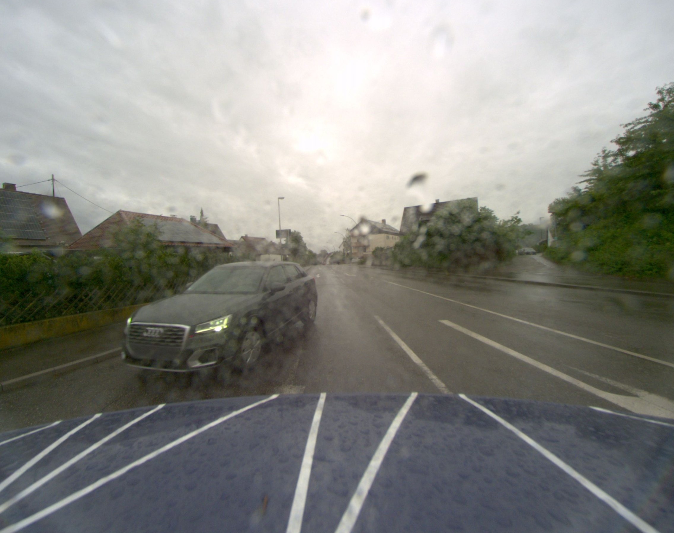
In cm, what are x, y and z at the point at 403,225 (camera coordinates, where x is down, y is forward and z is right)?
(-608, 4028, 982)

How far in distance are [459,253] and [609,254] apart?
894 cm

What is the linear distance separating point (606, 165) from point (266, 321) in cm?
2351

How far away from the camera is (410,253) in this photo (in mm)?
28288

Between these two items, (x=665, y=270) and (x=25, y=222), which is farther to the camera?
(x=25, y=222)

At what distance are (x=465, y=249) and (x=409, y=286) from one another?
32.5ft

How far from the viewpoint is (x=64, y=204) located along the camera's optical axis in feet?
78.4

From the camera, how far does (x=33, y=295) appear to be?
5294mm

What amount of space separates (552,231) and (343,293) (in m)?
31.0

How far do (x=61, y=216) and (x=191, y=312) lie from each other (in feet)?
99.3

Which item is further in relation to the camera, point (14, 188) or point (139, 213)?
point (14, 188)

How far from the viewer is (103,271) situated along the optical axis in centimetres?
627

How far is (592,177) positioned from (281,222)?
24.6 meters

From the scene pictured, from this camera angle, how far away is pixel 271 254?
3650cm

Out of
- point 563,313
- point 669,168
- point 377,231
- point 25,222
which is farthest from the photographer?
point 377,231

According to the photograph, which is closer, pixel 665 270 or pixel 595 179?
pixel 665 270

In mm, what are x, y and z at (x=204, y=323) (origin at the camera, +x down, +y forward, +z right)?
(715, 3336, -1672)

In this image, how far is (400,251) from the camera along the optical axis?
30.8m

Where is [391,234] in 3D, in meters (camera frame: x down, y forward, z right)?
(-8.57, 71.65, 14.18)

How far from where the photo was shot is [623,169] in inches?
601

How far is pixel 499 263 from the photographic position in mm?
21427

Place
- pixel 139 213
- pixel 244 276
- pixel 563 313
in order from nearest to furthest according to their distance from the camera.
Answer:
pixel 244 276
pixel 563 313
pixel 139 213

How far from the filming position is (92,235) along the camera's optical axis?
54.8 feet
